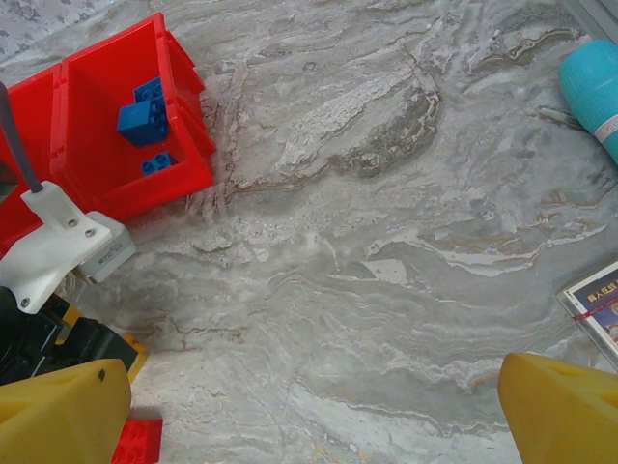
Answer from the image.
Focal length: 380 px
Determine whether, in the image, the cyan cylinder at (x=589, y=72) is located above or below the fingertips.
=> Above
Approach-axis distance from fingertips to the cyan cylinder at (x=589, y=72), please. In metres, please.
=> 0.220 m
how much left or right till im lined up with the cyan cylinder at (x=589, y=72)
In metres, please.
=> Right 0.199 m
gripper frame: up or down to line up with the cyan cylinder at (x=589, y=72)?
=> Up
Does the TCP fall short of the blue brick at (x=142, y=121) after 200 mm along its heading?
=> Yes
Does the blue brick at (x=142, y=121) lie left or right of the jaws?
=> Left
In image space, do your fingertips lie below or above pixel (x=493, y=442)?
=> Above
